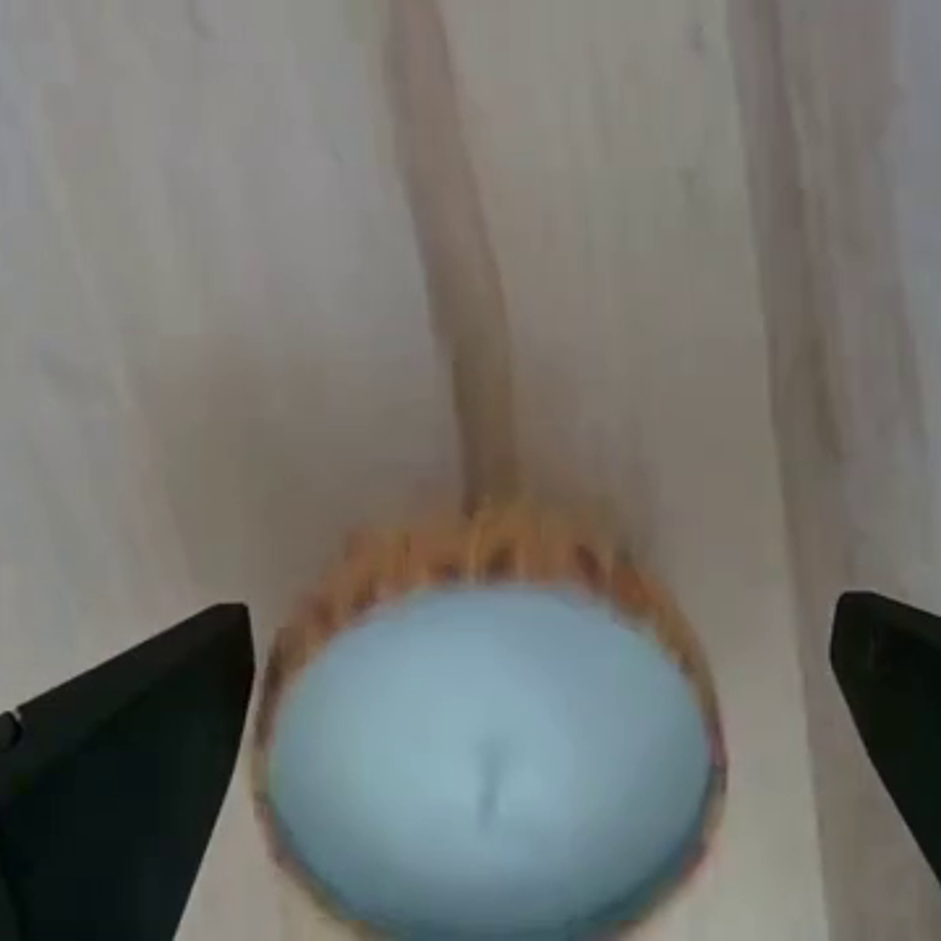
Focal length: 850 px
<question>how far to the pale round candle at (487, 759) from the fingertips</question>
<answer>1.8 cm.</answer>
